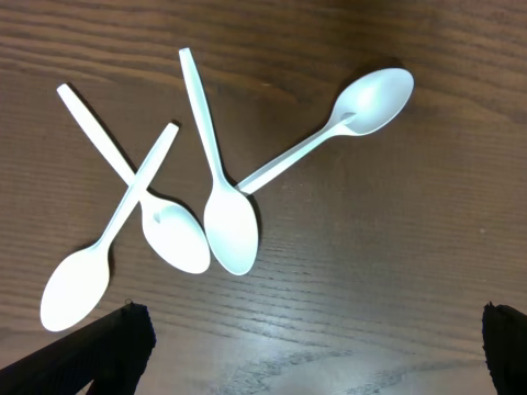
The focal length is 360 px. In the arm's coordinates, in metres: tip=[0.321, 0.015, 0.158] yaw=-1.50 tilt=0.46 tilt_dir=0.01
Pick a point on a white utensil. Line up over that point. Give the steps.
White utensil: pixel (75, 289)
Where the gripper would land: (306, 244)
Gap right in the picture ≈ -0.167 m
Gap up in the picture ≈ -0.032 m
Picture right, in the arm's axes = (cos(yaw), sin(yaw)) = (cos(-1.50), sin(-1.50)) = (0.071, -0.997)
Picture up, in the arm's axes = (-sin(yaw), cos(yaw)) = (0.997, 0.071)
Move = gap right × picture right + gap up × picture up = -0.167 × (0.071, -0.997) + (-0.032) × (0.997, 0.071) = (-0.044, 0.164) m
Goal = tip + move = (0.321, 0.015) + (-0.044, 0.164) = (0.277, 0.179) m
Length of the move = √((-0.044)² + 0.164²) = 0.170 m
Lined up before moving (within 0.02 m)? 0.170 ≥ 0.02, so no
